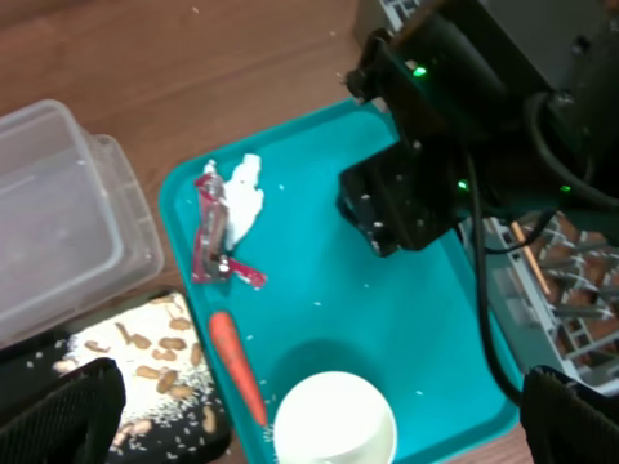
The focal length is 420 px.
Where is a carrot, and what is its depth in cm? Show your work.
Location: (237, 367)
Edges: (216, 314), (258, 422)
Span in pixels = √((258 - 216)² + (422 - 314)²) = 116 px
Physical span ≈ 12.3 cm
Depth = focal length × physical span / span in pixels = 420 × 12.3 / 116 = 44.5 cm
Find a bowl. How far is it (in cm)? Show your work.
Location: (335, 419)
Edges: (275, 417), (393, 417)
Span in pixels = 393 - 275 = 118 px
Physical span ≈ 11.6 cm
Depth = focal length × physical span / span in pixels = 420 × 11.6 / 118 = 41.3 cm
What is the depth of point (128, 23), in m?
0.54
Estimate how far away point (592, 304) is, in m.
0.46
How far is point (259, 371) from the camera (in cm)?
46.2
